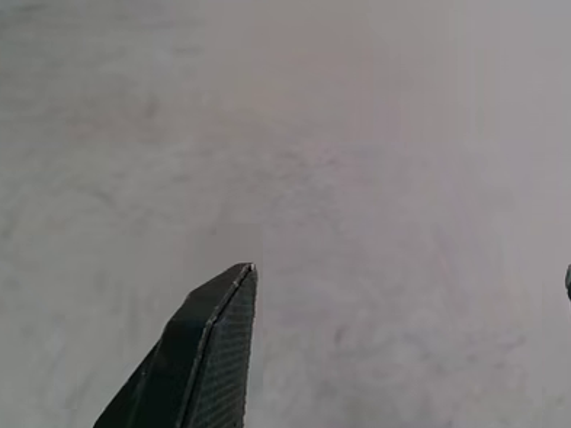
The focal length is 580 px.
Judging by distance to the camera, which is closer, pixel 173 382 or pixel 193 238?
pixel 173 382

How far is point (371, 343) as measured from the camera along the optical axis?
164 mm

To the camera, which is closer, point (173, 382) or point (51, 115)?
point (173, 382)

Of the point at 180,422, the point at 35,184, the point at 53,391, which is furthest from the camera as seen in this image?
the point at 35,184

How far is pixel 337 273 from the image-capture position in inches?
7.12

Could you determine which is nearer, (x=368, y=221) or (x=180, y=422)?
(x=180, y=422)

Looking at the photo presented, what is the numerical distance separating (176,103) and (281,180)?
0.205 feet

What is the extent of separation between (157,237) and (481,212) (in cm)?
11.0

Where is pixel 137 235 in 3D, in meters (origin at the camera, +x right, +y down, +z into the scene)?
(-0.048, 0.007, 0.195)

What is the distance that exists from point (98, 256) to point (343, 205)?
0.268 ft

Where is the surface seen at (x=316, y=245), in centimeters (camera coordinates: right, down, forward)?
(1.1, 1.0, 18.9)

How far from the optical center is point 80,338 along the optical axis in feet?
0.564

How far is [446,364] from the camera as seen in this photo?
15.8cm

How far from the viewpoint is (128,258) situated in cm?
18.9

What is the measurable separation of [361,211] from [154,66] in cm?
12.1

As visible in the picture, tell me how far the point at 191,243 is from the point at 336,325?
0.056 meters

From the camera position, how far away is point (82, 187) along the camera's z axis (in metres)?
0.212

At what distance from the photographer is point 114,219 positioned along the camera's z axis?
0.660 ft

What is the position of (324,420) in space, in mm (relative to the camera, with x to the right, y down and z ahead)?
(11, 53, 150)

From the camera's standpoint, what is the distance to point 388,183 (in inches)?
8.11

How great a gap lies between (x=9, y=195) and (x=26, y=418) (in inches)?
3.40

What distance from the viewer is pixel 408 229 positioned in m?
0.191

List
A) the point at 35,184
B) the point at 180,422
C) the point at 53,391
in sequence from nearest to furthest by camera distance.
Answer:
the point at 180,422
the point at 53,391
the point at 35,184
